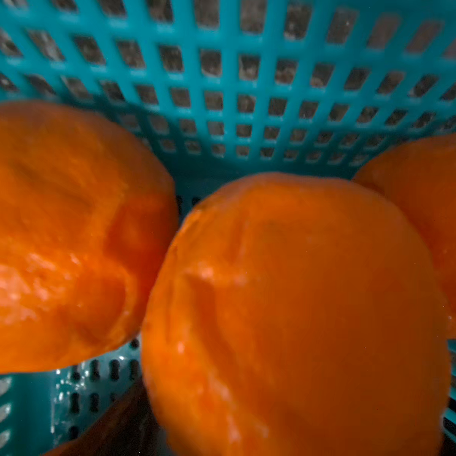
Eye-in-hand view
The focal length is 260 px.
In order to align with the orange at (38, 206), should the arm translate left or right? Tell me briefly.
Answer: Left!
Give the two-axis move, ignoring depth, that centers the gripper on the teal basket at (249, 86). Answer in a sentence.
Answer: I'd say 0.4 centimetres to the left and 9.1 centimetres up.
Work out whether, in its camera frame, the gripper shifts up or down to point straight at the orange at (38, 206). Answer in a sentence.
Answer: Go up.
